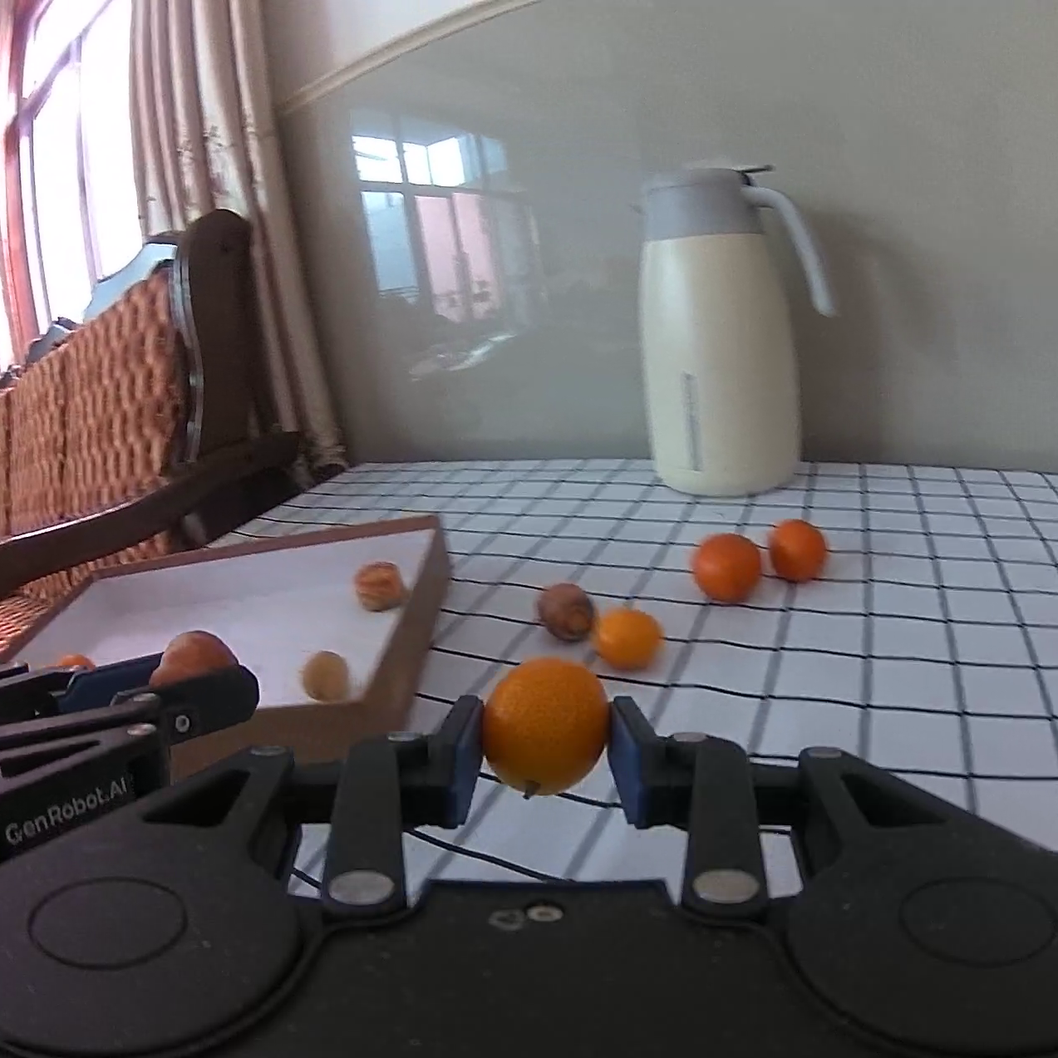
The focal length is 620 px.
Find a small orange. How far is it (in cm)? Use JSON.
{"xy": [799, 549], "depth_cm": 34.3}
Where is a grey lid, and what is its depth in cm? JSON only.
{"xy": [687, 200], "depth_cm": 41.1}
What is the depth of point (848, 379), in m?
0.528
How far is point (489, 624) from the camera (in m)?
0.369
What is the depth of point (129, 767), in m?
0.105
